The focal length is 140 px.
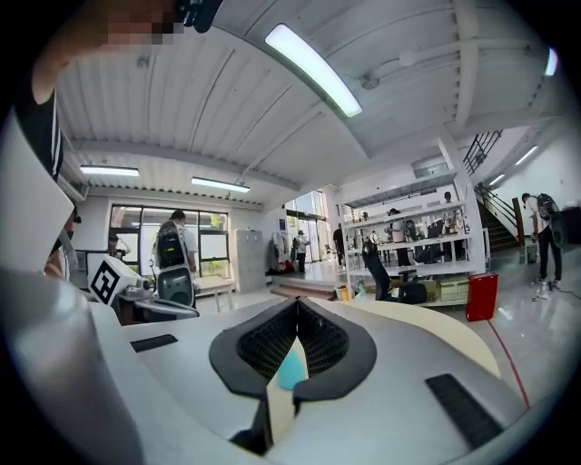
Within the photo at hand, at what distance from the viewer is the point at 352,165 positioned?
2612mm

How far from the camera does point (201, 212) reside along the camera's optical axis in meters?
3.713

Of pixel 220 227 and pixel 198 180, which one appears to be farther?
pixel 220 227

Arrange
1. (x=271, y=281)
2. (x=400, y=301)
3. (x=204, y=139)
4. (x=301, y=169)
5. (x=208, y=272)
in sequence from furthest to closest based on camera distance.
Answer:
1. (x=271, y=281)
2. (x=208, y=272)
3. (x=301, y=169)
4. (x=204, y=139)
5. (x=400, y=301)

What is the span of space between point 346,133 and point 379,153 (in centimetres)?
101.4

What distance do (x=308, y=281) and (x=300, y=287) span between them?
27.7cm

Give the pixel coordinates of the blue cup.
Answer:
[290,369]

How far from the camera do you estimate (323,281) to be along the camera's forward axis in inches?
130.29

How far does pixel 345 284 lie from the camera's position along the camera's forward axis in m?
2.787

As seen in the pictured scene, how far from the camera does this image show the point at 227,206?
4060mm

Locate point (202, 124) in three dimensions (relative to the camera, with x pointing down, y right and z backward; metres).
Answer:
(-1.454, -1.275, -1.379)

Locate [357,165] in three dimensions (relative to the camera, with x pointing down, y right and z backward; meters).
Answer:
(-1.356, 1.267, -2.554)

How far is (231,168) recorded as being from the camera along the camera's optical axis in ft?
7.728

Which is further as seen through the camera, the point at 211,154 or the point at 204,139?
the point at 211,154

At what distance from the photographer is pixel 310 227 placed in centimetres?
586.8

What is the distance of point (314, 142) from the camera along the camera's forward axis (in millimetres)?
2093

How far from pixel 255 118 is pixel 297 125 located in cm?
59.4

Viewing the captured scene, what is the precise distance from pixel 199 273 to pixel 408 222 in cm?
531.2
